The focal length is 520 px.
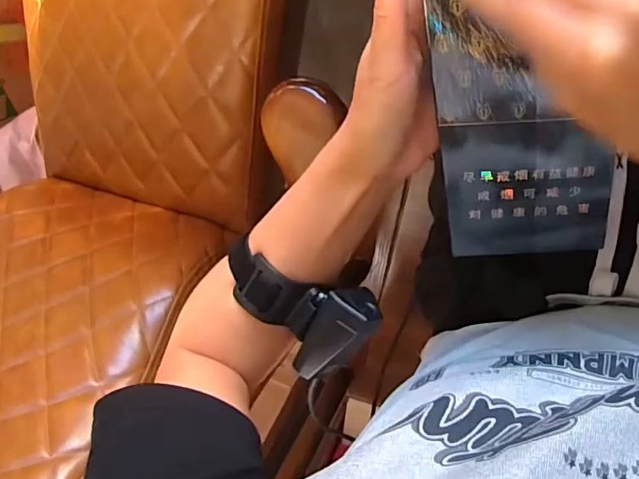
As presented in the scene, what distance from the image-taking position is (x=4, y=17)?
112.1cm

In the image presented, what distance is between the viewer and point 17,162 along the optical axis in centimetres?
90.8

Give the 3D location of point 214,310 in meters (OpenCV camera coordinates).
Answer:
(-0.071, 0.049, 0.345)

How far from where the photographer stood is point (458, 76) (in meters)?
0.363

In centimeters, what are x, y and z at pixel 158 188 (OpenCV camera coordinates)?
(-22.9, -6.3, 70.9)

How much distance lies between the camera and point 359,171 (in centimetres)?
29.1

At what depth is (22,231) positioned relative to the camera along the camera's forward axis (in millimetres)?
654

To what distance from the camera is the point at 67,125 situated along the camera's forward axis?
0.720 meters

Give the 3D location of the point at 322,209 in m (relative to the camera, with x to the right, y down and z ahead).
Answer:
(0.002, -0.018, 0.306)

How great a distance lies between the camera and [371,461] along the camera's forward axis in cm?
20.8

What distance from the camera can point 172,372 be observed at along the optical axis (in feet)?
1.010

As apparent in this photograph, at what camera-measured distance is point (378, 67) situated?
9.79 inches
